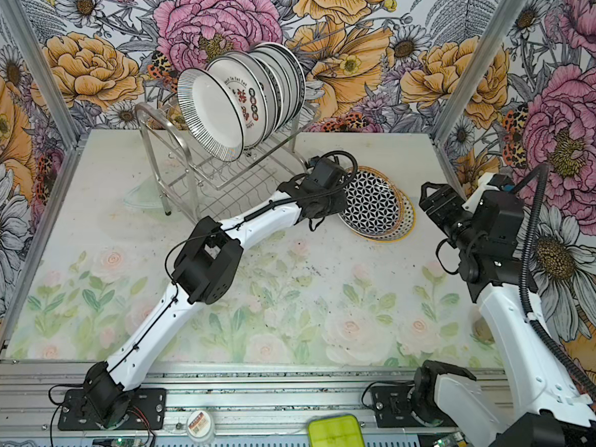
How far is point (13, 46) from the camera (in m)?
0.96
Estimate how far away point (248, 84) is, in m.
0.76
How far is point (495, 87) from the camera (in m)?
1.02
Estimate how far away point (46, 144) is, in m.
1.13
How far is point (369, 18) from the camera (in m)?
0.98
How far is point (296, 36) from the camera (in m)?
1.01
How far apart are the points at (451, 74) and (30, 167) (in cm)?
120.3
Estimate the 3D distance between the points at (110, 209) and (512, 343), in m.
0.92
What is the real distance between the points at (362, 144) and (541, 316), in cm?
78.2
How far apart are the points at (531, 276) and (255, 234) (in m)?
0.41
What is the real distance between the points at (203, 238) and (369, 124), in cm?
81.9
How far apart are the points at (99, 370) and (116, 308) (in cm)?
22.4
